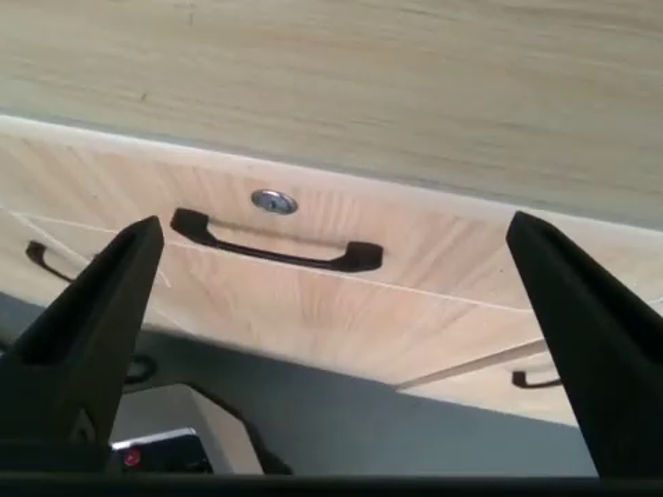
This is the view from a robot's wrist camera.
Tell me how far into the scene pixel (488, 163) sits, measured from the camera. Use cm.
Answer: roughly 19.6cm
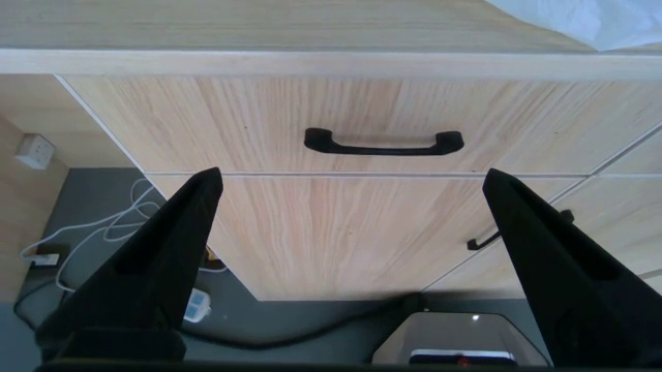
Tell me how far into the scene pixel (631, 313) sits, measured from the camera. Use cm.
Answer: roughly 7.0cm
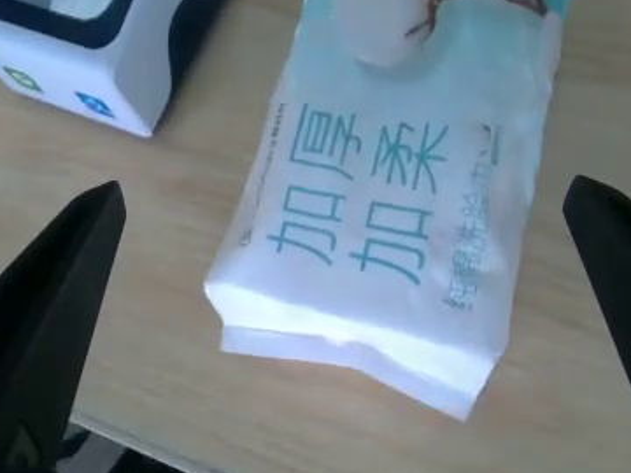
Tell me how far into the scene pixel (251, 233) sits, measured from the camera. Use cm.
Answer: roughly 20.9cm
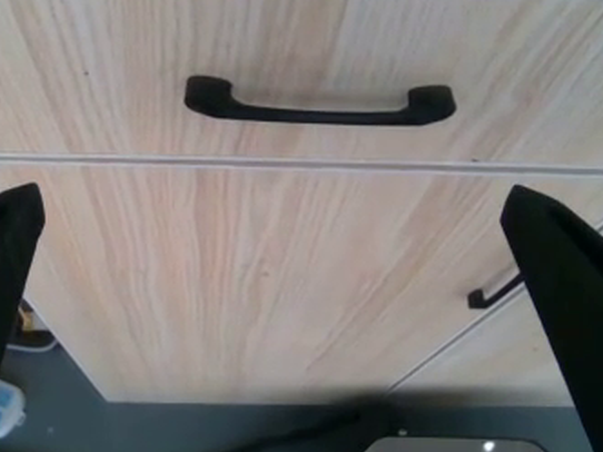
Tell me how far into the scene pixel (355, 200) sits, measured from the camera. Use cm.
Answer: roughly 38.1cm
